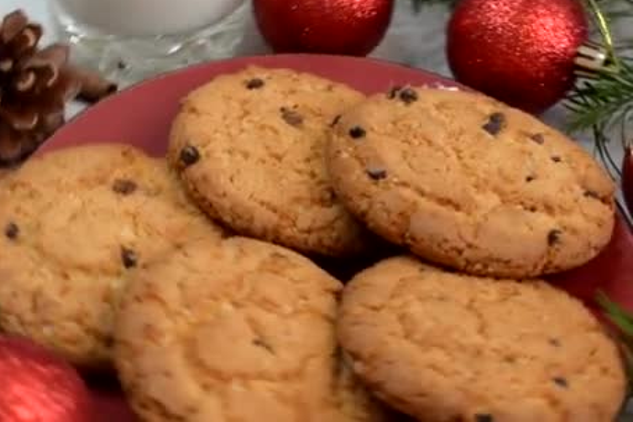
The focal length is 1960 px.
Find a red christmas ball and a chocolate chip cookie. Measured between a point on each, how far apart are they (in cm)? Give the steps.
Red christmas ball: at (518, 38), depth ≈ 57.0 cm
Chocolate chip cookie: at (472, 183), depth ≈ 50.5 cm
Gap in the image plane ≈ 4.7 cm
Depth gap = 57.0 - 50.5 = 6.5 cm
Total distance = sqrt(gap in the image plane^2 + depth gap^2) = sqrt(4.7^2 + 6.5^2) = 8.0 cm
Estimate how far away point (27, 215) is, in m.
0.511
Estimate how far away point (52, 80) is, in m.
0.572
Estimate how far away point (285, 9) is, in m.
0.587
